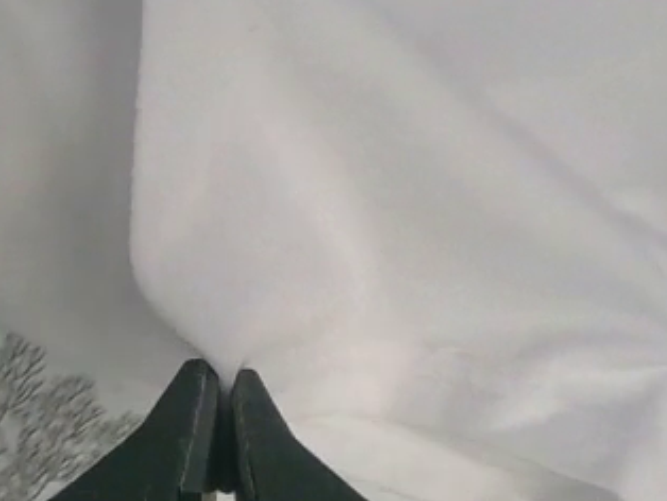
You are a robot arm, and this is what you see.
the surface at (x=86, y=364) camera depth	7.7 in
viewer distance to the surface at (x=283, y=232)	7.1 in
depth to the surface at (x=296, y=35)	7.0 in
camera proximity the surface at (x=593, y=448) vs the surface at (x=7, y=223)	the surface at (x=7, y=223)
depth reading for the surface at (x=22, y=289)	7.3 in
